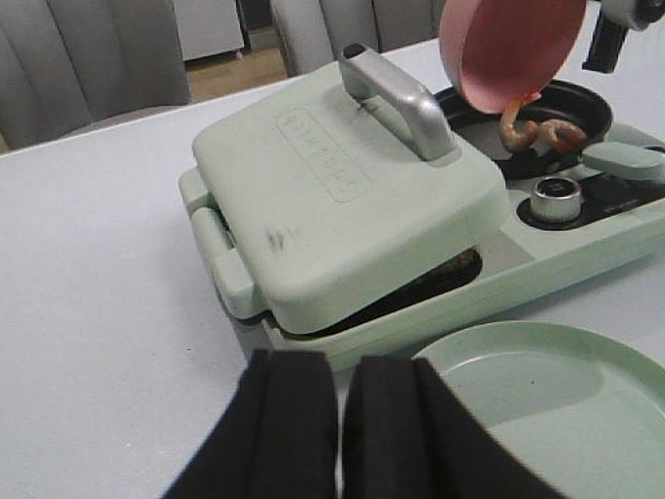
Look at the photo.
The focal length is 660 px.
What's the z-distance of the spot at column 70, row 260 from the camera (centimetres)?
It's roughly 61.1cm from the lens.
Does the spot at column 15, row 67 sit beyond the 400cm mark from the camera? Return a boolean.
False
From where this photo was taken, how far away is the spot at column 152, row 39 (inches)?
Approximately 62.7in.
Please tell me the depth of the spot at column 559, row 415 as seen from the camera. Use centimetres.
Roughly 38.9cm from the viewpoint.
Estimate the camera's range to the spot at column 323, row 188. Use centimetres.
The spot at column 323, row 188 sits about 43.5cm away.
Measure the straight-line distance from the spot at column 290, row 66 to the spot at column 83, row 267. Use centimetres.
About 80.2cm apart.
